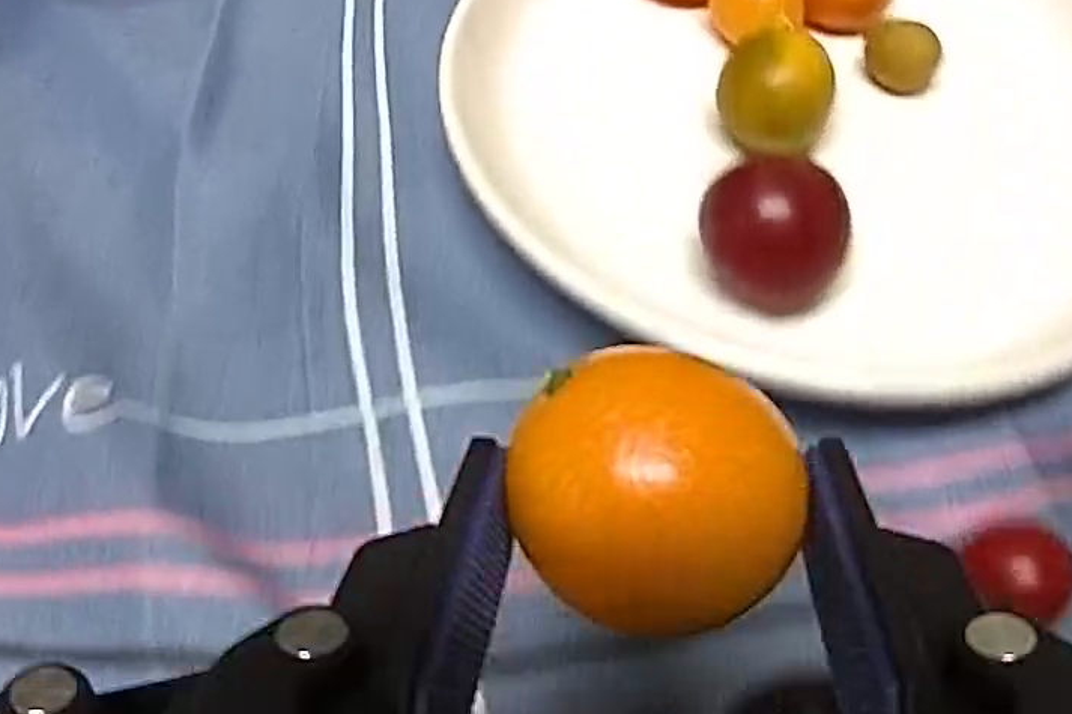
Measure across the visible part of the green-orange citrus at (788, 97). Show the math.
Real span ≈ 3.6 cm
Opposite edges: (722, 72), (830, 113)
Span in the image = √((830 - 722)² + (113 - 72)²) = 116 px
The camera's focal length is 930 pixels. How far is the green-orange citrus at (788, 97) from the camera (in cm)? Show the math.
Depth = focal length × real span / span in the image = 930 × 3.6 / 116 = 28.9 cm
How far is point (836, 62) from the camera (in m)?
0.339
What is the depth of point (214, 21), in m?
0.339
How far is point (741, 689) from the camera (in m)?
0.192
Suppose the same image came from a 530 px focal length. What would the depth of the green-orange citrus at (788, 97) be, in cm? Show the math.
Depth = focal length × real span / span in the image = 530 × 3.6 / 116 = 16.4 cm
